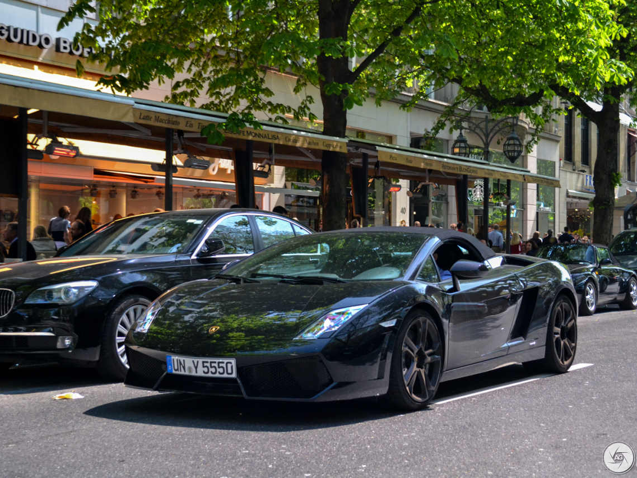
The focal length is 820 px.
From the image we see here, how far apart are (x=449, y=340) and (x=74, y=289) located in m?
2.99

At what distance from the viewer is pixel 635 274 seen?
55.5 ft

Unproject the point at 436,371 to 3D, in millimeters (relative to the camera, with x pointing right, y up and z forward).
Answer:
(818, -923, 5687)

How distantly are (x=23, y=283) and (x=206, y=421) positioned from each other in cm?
228

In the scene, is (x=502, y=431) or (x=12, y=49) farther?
(x=12, y=49)

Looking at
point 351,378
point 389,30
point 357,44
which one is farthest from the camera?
point 389,30

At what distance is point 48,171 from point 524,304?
12.9 metres

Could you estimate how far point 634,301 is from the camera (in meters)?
16.9

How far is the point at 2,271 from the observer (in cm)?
680

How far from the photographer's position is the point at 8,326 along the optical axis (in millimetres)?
6391

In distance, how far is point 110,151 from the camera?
59.0 feet

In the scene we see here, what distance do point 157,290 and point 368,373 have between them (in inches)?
109

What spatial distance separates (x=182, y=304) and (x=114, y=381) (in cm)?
172

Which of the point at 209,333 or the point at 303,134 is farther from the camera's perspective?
the point at 303,134

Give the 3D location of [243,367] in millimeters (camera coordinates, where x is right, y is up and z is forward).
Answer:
(-445, -770, 4899)

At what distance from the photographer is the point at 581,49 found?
14.7 metres

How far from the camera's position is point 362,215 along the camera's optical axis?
1632 centimetres

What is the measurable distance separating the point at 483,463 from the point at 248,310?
1792 millimetres

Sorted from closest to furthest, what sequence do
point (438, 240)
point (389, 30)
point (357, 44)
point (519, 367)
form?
point (438, 240) < point (519, 367) < point (357, 44) < point (389, 30)

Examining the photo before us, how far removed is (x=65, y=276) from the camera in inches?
260

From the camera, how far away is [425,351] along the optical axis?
5.56 meters

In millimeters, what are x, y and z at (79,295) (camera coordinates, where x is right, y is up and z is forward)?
(-1906, -451, 6547)

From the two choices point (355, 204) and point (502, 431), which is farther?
point (355, 204)
